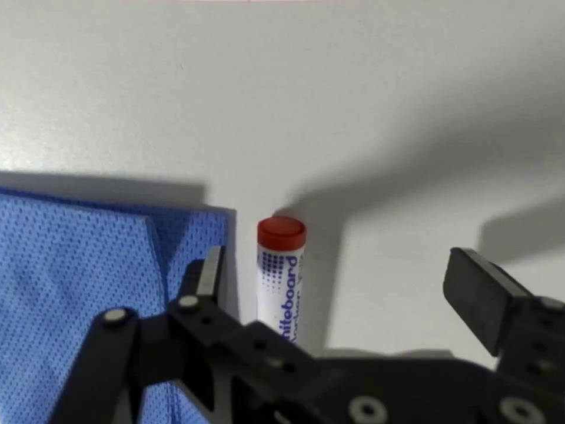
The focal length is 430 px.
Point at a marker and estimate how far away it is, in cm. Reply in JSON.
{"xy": [280, 228], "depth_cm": 17.2}
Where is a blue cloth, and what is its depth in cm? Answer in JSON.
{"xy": [63, 258], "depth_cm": 19.4}
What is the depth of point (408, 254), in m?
0.183
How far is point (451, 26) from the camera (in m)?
0.146
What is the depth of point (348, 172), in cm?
17.2
